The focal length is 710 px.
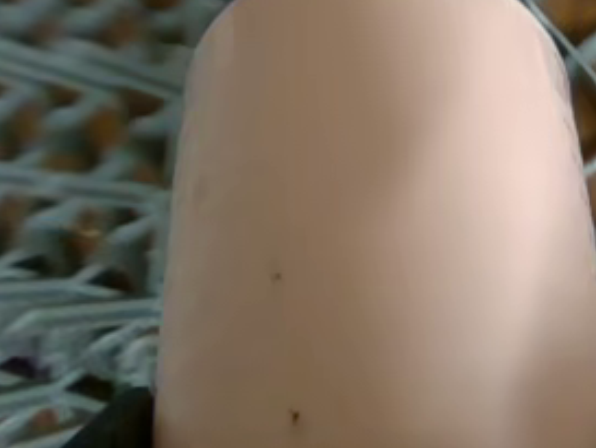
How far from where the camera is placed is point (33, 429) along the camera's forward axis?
1.288ft

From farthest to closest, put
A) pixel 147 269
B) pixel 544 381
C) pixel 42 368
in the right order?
pixel 42 368 → pixel 147 269 → pixel 544 381

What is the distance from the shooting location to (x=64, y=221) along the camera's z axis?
382 millimetres

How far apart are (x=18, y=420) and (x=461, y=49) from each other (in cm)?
37.0

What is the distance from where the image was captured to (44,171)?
0.386m

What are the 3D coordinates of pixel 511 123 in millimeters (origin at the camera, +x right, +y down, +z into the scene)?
(27, -13, 86)

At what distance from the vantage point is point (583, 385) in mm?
79

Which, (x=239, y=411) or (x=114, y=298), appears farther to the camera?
(x=114, y=298)

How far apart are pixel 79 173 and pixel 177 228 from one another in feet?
0.974

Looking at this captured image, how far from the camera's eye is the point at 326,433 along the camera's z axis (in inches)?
2.84

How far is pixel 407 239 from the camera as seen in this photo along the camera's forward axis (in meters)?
0.078

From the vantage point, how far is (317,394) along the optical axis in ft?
0.242

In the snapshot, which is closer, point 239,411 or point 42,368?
point 239,411

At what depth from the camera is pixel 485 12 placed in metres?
0.092

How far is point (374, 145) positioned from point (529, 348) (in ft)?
0.095

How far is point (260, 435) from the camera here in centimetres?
7.5

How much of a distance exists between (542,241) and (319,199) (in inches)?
1.07

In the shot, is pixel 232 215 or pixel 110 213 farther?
pixel 110 213

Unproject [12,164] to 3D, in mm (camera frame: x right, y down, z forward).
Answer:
(-147, -32, 395)

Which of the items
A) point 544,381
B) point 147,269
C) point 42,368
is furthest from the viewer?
point 42,368

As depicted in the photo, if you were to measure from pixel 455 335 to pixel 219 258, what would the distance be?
29mm

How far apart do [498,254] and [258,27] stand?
4.4 centimetres

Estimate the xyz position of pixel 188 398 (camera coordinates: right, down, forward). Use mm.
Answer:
(-12, 19, 83)
